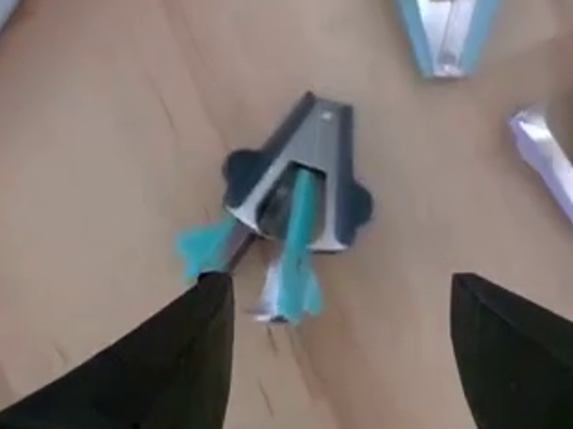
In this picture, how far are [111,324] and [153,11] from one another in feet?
0.396

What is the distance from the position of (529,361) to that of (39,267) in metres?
0.199

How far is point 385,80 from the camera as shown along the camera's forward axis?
222mm

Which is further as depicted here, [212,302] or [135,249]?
[135,249]

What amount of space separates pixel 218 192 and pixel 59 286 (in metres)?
0.071

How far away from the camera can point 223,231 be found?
20.7 cm

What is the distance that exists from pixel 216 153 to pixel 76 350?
93mm

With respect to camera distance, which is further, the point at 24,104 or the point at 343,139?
the point at 24,104

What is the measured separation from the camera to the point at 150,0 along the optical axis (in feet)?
0.738

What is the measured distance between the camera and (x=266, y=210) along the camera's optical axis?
0.672ft

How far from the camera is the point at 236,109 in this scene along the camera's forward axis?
0.737ft

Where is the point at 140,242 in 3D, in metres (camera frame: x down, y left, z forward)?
(0.010, 0.056, 0.229)

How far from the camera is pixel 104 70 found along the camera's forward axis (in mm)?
227

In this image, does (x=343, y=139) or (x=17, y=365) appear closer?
(x=343, y=139)

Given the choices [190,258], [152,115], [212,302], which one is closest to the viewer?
[212,302]

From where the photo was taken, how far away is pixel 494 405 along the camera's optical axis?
0.089 metres

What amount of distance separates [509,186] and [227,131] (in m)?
0.108

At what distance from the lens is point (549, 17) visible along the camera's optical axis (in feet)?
0.715

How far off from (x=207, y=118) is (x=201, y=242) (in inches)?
1.96

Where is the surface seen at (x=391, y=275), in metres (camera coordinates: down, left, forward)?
(0.023, -0.039, 0.225)

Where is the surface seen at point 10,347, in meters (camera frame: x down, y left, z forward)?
(0.051, 0.107, 0.233)

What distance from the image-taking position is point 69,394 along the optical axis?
6.3cm

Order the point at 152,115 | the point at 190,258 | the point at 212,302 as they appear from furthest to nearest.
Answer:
1. the point at 152,115
2. the point at 190,258
3. the point at 212,302
